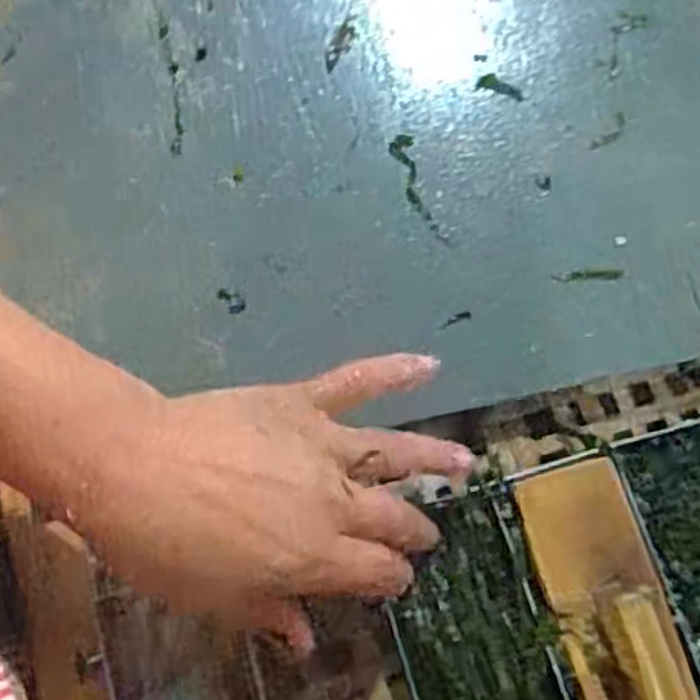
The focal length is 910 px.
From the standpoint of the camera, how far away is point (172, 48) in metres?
0.48

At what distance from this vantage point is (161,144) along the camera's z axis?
465 millimetres

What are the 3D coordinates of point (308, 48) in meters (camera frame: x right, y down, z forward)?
(-0.023, -0.164, 0.479)

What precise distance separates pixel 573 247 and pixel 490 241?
0.04 m

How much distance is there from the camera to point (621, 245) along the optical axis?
0.44 meters

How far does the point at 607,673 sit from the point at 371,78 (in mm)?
306

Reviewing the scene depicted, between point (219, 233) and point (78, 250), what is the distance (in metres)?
0.07

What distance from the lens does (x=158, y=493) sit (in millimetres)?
326

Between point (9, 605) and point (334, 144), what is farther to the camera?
point (334, 144)

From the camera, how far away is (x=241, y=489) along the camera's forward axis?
334 mm

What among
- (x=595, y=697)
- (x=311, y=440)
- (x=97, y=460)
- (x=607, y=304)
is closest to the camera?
(x=97, y=460)

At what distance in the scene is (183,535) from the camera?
1.073 feet

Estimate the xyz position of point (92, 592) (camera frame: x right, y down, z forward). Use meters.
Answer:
(-0.118, 0.110, 0.423)

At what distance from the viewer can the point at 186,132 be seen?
18.35 inches

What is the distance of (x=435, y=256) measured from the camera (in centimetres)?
44.7

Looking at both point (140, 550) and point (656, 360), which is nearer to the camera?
point (140, 550)

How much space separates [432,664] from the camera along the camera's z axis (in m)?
0.41

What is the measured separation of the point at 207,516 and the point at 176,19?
287 mm

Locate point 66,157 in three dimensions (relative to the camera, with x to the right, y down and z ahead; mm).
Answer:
(-148, -101, 462)

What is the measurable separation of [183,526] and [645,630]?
190 millimetres

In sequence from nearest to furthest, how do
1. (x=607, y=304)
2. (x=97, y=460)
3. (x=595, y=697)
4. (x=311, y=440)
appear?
(x=97, y=460) → (x=311, y=440) → (x=595, y=697) → (x=607, y=304)

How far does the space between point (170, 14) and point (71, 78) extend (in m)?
0.06

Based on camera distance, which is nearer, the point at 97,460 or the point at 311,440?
the point at 97,460
